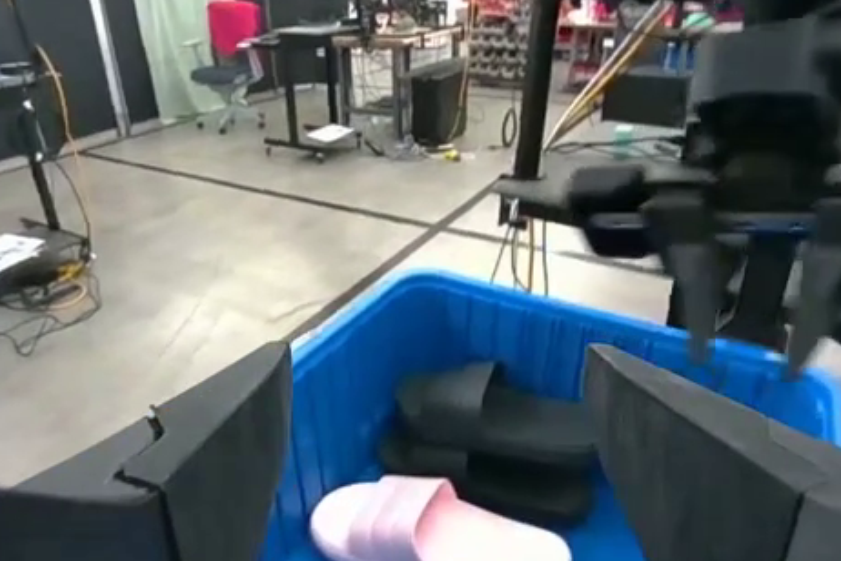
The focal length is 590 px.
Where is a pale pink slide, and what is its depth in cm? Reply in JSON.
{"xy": [434, 532], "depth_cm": 56.0}
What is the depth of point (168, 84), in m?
5.161
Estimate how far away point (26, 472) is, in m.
1.804
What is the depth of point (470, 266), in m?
2.858
